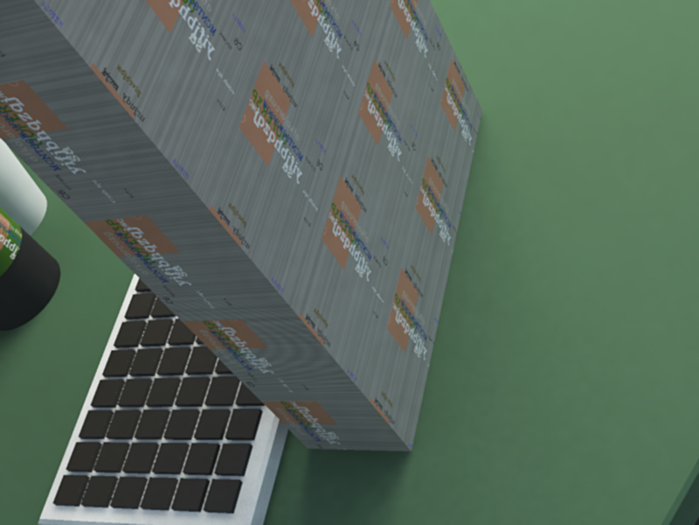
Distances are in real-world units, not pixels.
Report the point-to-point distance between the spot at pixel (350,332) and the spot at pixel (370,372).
0.024 meters

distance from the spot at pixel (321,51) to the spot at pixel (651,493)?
0.227 meters

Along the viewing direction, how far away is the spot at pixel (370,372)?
0.455 meters

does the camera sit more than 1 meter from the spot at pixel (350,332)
Nope

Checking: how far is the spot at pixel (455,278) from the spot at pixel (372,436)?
0.101 meters

